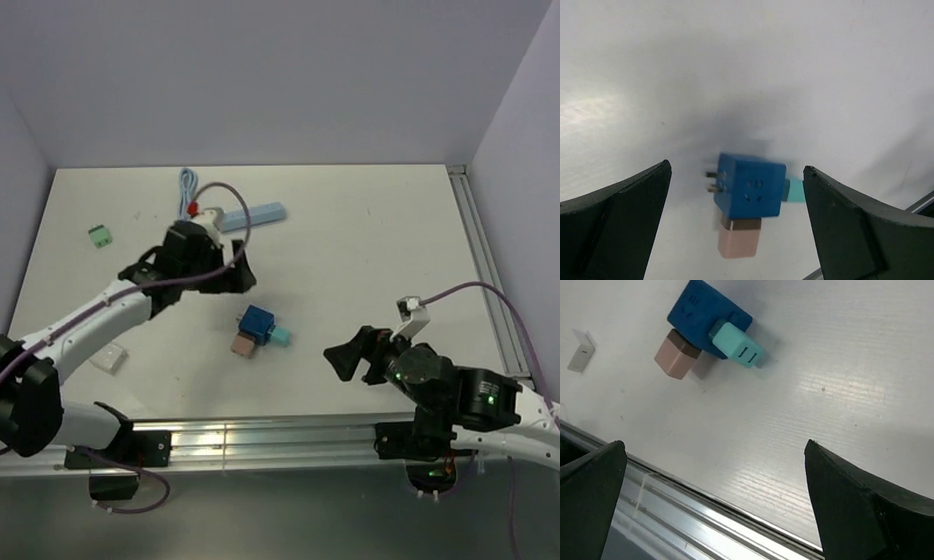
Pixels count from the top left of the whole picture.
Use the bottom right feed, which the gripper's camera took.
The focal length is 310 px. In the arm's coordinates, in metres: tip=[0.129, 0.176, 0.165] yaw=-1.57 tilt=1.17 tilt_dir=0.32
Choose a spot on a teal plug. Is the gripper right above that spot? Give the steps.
Teal plug: at (736, 345)
Where the gripper would land: (830, 460)
Error right in the image ≈ -0.067 m
Error up in the image ≈ 0.110 m
Image right, in the arm's axes = (cos(yaw), sin(yaw)) = (cos(-1.57), sin(-1.57)) = (0.001, -1.000)
Image up, in the arm's axes = (-sin(yaw), cos(yaw)) = (1.000, 0.001)
Move = error right × image right + error up × image up = -0.067 × (0.001, -1.000) + 0.110 × (1.000, 0.001) = (0.110, 0.067) m
New position = tip + move = (0.129, 0.176) + (0.110, 0.067) = (0.239, 0.243) m
Length of the move = √(0.110² + 0.067²) = 0.129 m
Lined up (within 0.02 m)? 0.129 ≥ 0.02, so no
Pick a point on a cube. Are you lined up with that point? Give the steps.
Cube: at (707, 313)
Where the gripper would land: (830, 460)
Error right in the image ≈ -0.096 m
Error up in the image ≈ 0.148 m
Image right, in the arm's axes = (cos(yaw), sin(yaw)) = (cos(-1.57), sin(-1.57)) = (0.001, -1.000)
Image up, in the arm's axes = (-sin(yaw), cos(yaw)) = (1.000, 0.001)
Move = error right × image right + error up × image up = -0.096 × (0.001, -1.000) + 0.148 × (1.000, 0.001) = (0.148, 0.096) m
New position = tip + move = (0.129, 0.176) + (0.148, 0.096) = (0.277, 0.272) m
Length of the move = √(0.148² + 0.096²) = 0.176 m
Lined up (within 0.02 m)? 0.176 ≥ 0.02, so no
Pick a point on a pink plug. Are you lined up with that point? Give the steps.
Pink plug: at (675, 357)
Where the gripper would land: (830, 460)
Error right in the image ≈ -0.148 m
Error up in the image ≈ 0.115 m
Image right, in the arm's axes = (cos(yaw), sin(yaw)) = (cos(-1.57), sin(-1.57)) = (0.001, -1.000)
Image up, in the arm's axes = (-sin(yaw), cos(yaw)) = (1.000, 0.001)
Move = error right × image right + error up × image up = -0.148 × (0.001, -1.000) + 0.115 × (1.000, 0.001) = (0.115, 0.148) m
New position = tip + move = (0.129, 0.176) + (0.115, 0.148) = (0.244, 0.324) m
Length of the move = √(0.115² + 0.148²) = 0.187 m
Lined up (within 0.02 m)? 0.187 ≥ 0.02, so no
